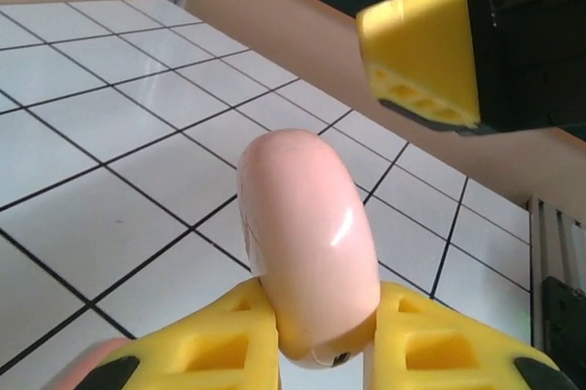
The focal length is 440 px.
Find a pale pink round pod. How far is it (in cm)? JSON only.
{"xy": [307, 230], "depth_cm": 7.2}
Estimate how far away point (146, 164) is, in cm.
40.3
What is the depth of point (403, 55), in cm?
14.2
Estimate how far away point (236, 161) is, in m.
0.463
